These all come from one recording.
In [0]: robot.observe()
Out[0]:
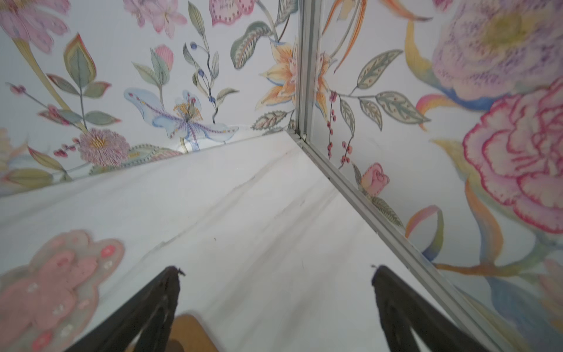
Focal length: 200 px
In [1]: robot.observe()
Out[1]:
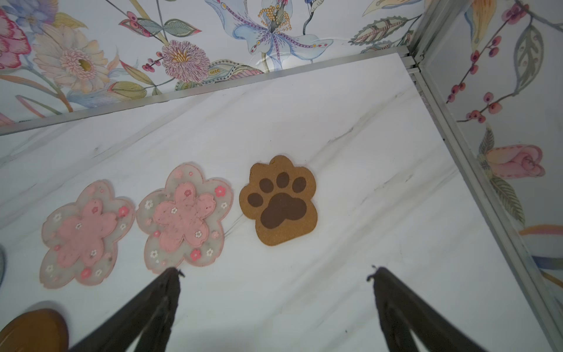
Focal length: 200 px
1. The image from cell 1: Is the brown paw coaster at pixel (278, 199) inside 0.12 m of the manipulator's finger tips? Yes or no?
No
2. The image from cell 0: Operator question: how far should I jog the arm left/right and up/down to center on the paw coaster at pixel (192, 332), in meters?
0.080 m left, then 0.141 m down
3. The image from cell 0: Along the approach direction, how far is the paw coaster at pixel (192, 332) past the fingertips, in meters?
0.046 m
